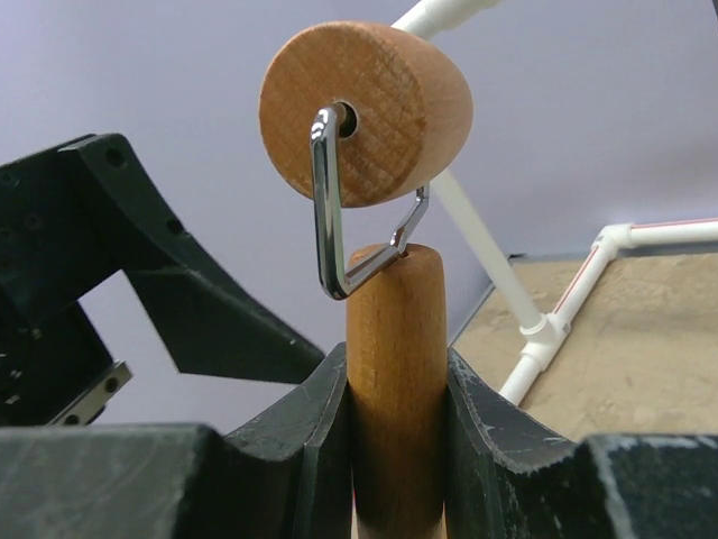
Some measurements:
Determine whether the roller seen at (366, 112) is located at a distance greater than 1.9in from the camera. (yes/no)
Yes.
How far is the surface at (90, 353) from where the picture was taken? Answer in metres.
Roughly 0.205m.
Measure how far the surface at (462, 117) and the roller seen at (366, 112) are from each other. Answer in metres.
Roughly 0.026m in a straight line.
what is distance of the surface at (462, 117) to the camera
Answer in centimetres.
Its depth is about 10.6cm.
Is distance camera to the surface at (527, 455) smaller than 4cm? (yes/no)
No.
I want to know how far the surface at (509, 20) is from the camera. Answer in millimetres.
It's roughly 531mm from the lens.
